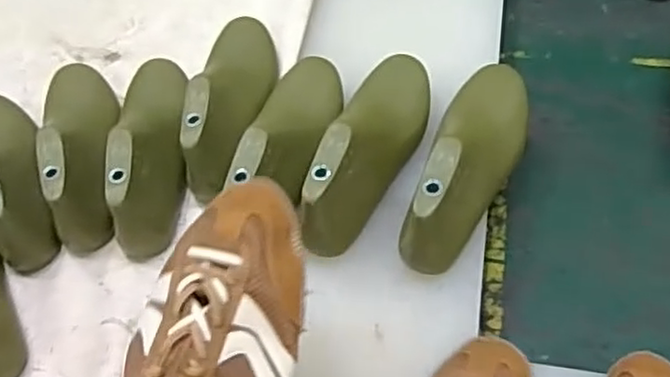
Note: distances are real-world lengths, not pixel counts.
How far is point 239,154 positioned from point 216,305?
0.202 m

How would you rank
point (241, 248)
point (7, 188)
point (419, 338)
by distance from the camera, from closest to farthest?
point (241, 248), point (419, 338), point (7, 188)

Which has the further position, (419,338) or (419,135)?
(419,135)

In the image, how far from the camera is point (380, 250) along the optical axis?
2.009 feet

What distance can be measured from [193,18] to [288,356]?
56.7cm

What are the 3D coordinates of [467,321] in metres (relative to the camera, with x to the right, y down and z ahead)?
(0.113, 0.113, 0.566)

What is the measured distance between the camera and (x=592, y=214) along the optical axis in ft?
2.149

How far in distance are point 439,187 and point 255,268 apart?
0.619ft

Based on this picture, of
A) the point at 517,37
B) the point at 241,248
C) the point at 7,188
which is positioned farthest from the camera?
the point at 517,37

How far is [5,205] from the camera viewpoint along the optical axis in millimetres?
610

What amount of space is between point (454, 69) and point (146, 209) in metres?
0.382

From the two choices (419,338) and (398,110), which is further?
(398,110)

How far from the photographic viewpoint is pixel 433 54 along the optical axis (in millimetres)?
796

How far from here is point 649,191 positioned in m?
0.668

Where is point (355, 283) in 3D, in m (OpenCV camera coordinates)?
(0.018, 0.085, 0.599)

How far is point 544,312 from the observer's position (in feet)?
1.999

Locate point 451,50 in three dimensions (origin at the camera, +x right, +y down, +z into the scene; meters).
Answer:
(0.138, -0.164, 0.795)

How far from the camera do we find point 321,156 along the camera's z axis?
1.915 ft

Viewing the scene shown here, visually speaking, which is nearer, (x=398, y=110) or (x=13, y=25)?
(x=398, y=110)

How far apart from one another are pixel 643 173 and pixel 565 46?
0.208 meters

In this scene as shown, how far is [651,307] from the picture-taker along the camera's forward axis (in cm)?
59.6

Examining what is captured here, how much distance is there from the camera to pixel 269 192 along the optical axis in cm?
46.1

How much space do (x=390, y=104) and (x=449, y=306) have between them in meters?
0.220
